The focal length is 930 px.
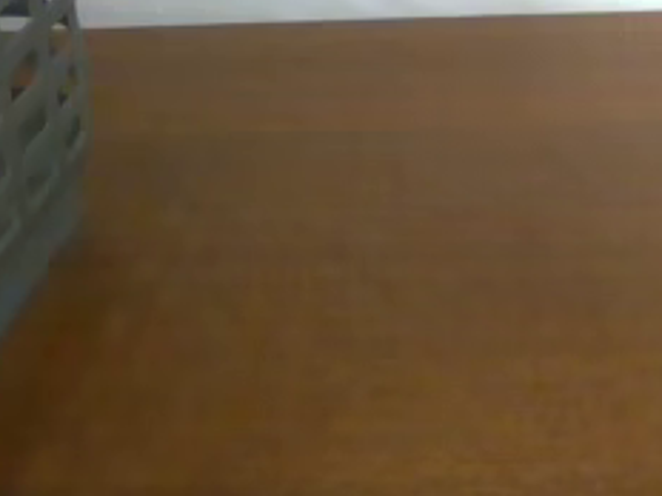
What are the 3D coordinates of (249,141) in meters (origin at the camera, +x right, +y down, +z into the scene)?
(-0.043, -0.058, 0.502)

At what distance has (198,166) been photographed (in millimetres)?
484

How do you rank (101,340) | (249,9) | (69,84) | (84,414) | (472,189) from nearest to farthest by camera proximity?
1. (84,414)
2. (101,340)
3. (69,84)
4. (472,189)
5. (249,9)

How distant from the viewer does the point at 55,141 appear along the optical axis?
40.5 centimetres

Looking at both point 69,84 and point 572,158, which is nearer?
point 69,84

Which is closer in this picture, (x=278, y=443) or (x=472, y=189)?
(x=278, y=443)

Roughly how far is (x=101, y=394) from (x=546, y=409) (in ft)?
0.535

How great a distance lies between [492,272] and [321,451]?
0.113 m

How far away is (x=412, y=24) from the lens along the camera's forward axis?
0.608 m

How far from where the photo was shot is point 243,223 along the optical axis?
0.440 m

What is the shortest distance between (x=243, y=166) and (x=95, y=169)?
0.078 meters

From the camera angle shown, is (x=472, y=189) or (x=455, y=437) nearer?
(x=455, y=437)

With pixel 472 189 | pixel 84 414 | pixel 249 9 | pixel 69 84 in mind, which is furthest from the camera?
pixel 249 9

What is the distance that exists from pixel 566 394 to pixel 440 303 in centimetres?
6.8

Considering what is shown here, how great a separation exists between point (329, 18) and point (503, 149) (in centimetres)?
21.6

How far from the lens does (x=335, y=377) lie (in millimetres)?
353

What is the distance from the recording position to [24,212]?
15.26 inches

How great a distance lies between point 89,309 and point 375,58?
257 mm

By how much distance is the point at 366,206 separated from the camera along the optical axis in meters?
0.441

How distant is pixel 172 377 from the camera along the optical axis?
14.27 inches

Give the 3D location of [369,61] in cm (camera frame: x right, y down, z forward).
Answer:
(2.4, -11.6, 56.9)

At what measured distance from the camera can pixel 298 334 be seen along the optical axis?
0.374 m

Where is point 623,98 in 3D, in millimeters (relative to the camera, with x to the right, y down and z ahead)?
(164, -84, 503)
